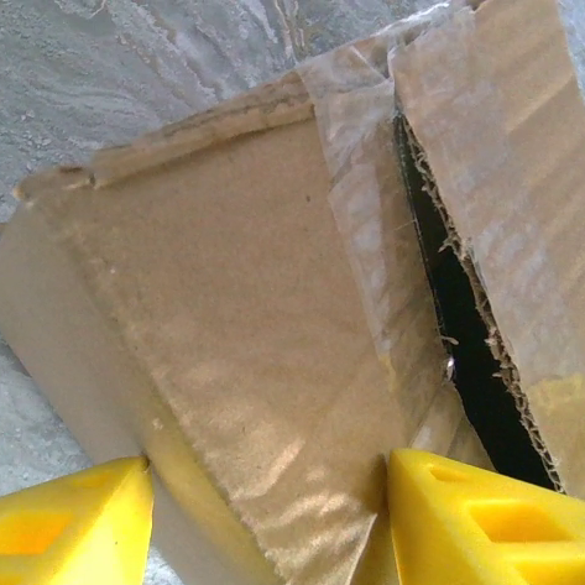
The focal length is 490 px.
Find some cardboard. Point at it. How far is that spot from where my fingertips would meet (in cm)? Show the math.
Where the fingertips would meet: at (263, 480), depth ≈ 9.3 cm
Cardboard: at (210, 293), depth ≈ 7.2 cm
Ahead = object depth - fingertip depth = 7.2 - 9.3 = -2.1 cm
Right of the fingertips ≈ -0.8 cm
Down from the fingertips ≈ -3.6 cm
Straight-line distance = √(ahead² + right² + down²) = √((-2.1)² + (-0.8)² + (-3.6)²) = 4.2 cm
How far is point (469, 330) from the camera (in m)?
0.102
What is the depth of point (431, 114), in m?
0.095
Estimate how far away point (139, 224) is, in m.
0.067
